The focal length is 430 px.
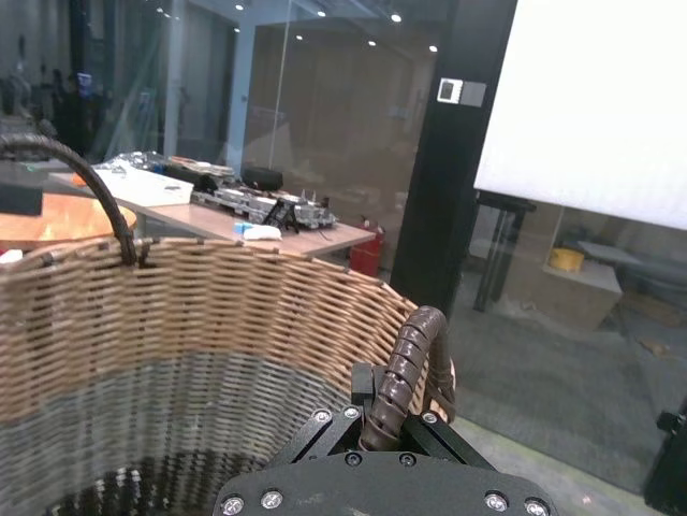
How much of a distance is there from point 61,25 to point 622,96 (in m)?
3.346

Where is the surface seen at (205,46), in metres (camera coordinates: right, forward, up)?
(-0.753, 2.295, 1.165)

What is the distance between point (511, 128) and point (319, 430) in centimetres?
168.2

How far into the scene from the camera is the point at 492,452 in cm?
174.7

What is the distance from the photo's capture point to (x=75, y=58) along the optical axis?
2.849 metres

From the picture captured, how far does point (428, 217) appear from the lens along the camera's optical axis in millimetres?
1820

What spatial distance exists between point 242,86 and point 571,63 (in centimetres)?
154.9

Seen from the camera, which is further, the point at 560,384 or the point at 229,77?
the point at 229,77

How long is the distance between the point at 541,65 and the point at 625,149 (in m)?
0.416

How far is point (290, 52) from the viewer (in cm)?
203.7

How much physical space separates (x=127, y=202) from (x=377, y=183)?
1062mm

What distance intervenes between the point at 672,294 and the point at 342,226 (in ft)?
4.219

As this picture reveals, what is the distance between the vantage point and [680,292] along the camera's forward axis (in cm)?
146.3

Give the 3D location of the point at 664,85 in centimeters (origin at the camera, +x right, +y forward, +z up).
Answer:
(102.9, 134.2, 55.9)

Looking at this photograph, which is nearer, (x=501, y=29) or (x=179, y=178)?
(x=501, y=29)

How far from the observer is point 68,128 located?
300.4 cm

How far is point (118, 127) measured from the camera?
9.075ft

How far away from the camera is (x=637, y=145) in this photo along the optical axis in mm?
1408

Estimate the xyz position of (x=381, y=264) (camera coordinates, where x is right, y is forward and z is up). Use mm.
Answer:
(180, 2001, -22)

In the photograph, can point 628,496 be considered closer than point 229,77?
Yes

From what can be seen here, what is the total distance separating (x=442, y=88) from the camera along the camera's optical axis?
1.690 m
